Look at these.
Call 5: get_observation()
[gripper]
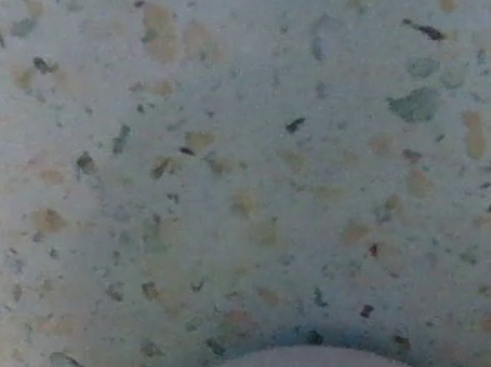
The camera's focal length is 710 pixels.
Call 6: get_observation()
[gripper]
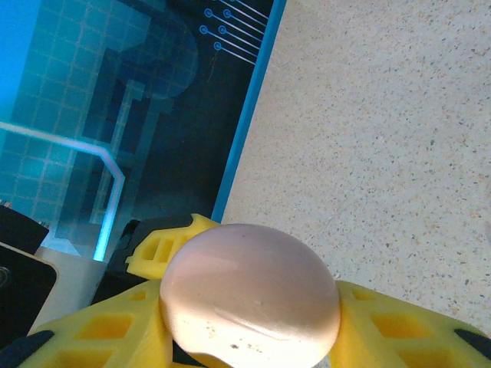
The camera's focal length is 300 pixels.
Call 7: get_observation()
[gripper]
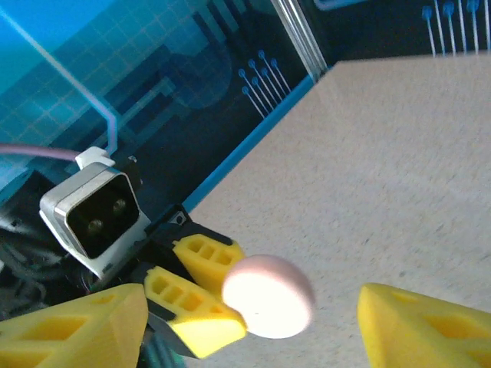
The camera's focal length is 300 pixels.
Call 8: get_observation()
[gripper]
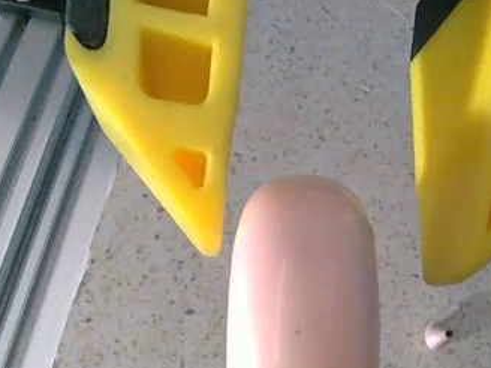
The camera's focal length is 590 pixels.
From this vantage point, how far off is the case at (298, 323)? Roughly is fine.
7 centimeters
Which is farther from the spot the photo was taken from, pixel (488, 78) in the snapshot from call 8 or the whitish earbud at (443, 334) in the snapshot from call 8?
the whitish earbud at (443, 334) in the snapshot from call 8
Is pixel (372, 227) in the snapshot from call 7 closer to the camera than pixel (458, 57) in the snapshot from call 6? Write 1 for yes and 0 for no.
0
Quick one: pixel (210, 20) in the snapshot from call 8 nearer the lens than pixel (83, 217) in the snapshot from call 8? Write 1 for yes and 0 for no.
1
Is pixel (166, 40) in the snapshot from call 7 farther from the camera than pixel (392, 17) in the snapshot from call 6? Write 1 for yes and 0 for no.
1
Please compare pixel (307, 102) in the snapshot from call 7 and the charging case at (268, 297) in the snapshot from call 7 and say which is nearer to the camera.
the charging case at (268, 297) in the snapshot from call 7
